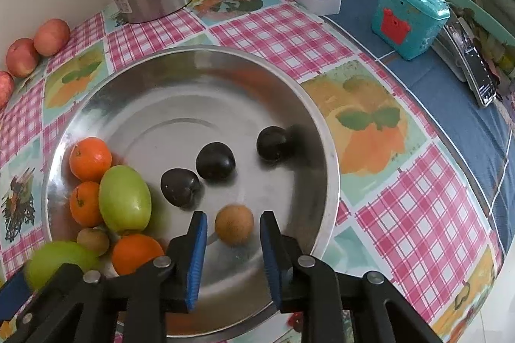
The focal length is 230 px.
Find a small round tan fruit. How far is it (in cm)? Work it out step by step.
Position in the image: (234, 224)
Endpoints: (234, 204), (234, 246)
Size in the image = 246 - 204 = 42 px
True size ≈ 2.7 cm
Distance = focal length × true size / size in the image = 230 × 2.7 / 42 = 14.8 cm
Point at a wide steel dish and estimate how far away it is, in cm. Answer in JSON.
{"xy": [194, 79], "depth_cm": 20.7}
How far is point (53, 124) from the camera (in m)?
0.228
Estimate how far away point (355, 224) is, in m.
0.150
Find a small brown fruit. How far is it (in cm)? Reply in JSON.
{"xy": [93, 241], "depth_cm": 14.6}
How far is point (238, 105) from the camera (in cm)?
19.7
